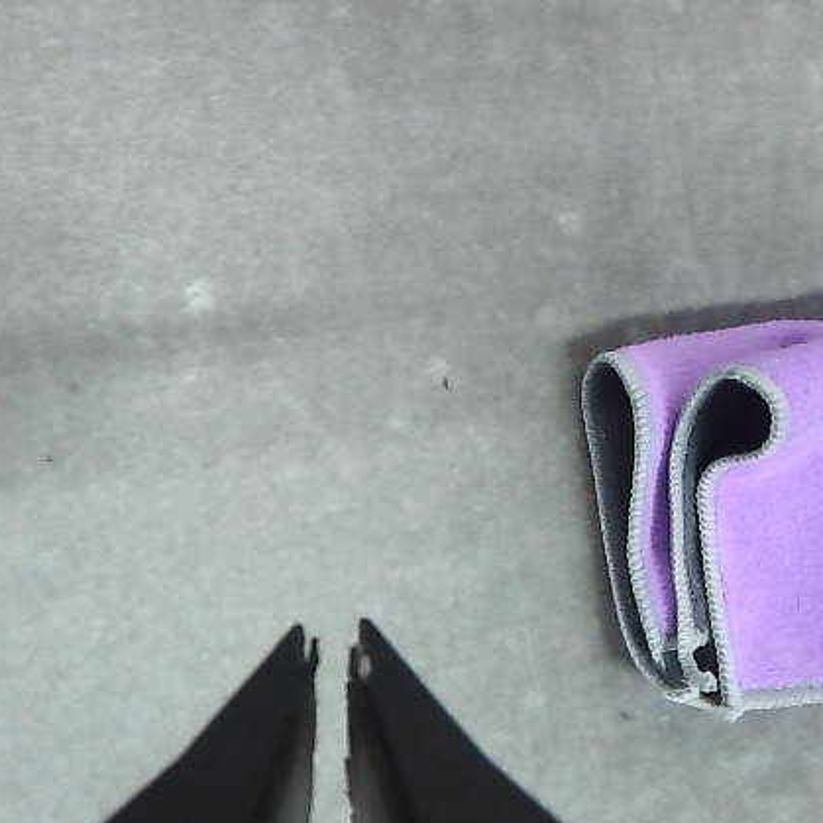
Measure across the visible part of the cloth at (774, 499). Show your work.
Actual span ≈ 12.3 cm
Opposite edges: (751, 326), (801, 701)
Apparent span = √((801 - 751)² + (701 - 326)²) = 378 px
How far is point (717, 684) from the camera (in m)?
0.27
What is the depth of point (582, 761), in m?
0.29
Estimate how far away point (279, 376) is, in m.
0.26
